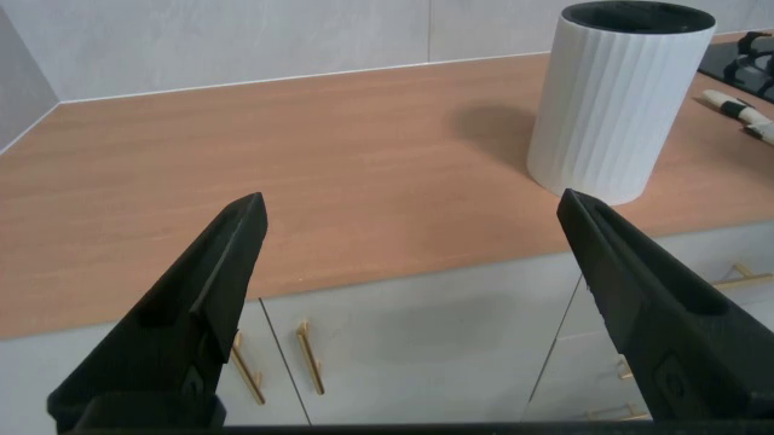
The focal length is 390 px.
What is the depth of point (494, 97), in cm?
72.4
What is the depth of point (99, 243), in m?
0.450
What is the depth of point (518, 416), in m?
0.818
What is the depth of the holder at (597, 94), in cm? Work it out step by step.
True span ≈ 13.7 cm
Endpoints: (545, 82), (676, 112)
Apparent span = √((676 - 545)² + (112 - 82)²) = 134 px
Distance = focal length × true span / apparent span = 390 × 13.7 / 134 = 39.9 cm
